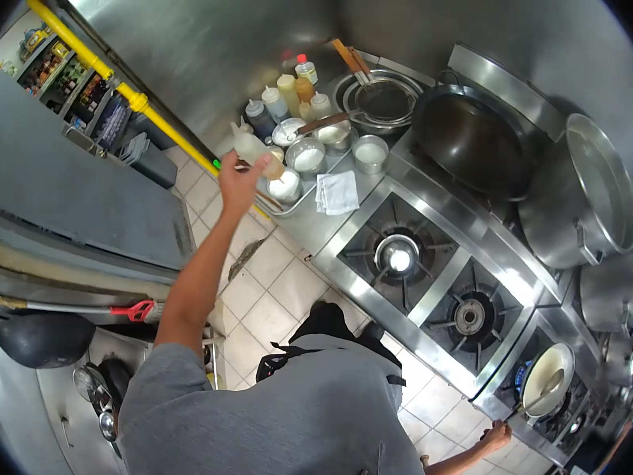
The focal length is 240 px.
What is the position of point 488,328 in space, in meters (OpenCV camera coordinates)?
(0.623, 0.331, 0.676)

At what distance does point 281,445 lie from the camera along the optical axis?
160 mm

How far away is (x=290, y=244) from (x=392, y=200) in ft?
3.095

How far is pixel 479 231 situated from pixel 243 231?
146.2 centimetres

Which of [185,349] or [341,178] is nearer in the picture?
[185,349]

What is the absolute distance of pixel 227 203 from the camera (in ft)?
1.445

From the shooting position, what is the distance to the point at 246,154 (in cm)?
43.9

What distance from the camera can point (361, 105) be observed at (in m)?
0.825

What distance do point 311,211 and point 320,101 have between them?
404mm

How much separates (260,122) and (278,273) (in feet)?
3.380

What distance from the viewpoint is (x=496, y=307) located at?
2.089ft

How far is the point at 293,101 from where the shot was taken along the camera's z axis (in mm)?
800

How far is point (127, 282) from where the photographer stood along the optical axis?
3.155 ft

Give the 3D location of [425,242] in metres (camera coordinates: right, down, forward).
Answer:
(0.363, 0.016, 0.758)

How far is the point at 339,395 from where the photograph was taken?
0.906 ft

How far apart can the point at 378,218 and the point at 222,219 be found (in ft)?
1.752

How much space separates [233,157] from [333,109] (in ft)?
1.709

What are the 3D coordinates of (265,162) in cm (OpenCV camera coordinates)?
(-10.0, -14.7, 45.6)

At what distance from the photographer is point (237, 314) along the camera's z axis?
5.203 feet

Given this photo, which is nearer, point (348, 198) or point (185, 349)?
point (185, 349)
